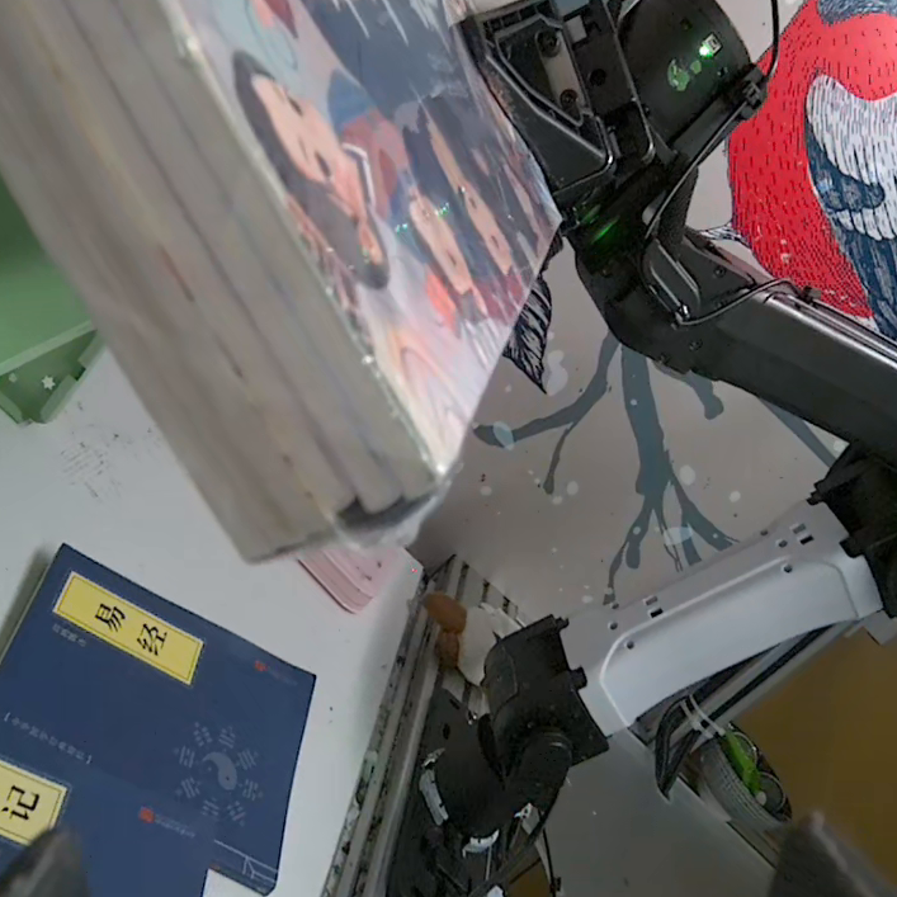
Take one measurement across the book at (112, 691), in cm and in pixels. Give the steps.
Actual size ≈ 18.4 cm
Edge pixels: (10, 638), (291, 786)
Size in the image = √((291 - 10)² + (786 - 638)²) = 318 px
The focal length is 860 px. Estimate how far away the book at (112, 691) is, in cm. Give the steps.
Distance = focal length × actual size / size in the image = 860 × 18.4 / 318 = 49.8 cm
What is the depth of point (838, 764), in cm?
99.6
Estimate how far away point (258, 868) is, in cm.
47.5
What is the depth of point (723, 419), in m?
0.833
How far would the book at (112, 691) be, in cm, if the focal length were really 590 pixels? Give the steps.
Distance = focal length × actual size / size in the image = 590 × 18.4 / 318 = 34.1 cm
